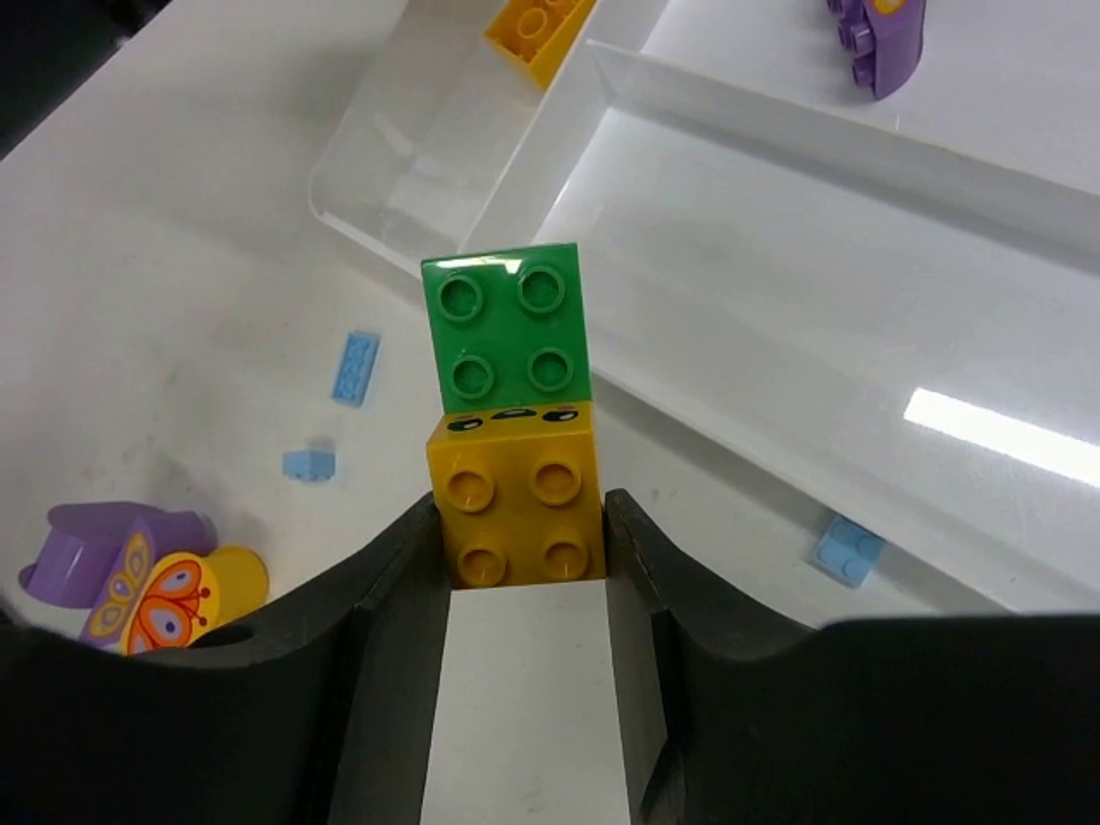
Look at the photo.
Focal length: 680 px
Please work out how wide the yellow brick at <516, 507> is. Report lengths in centimetres. Don't use digits.
Answer: three centimetres
Compare the white tray at <772, 258> with the green brick at <507, 327>: which one is closer to the camera?
Answer: the green brick
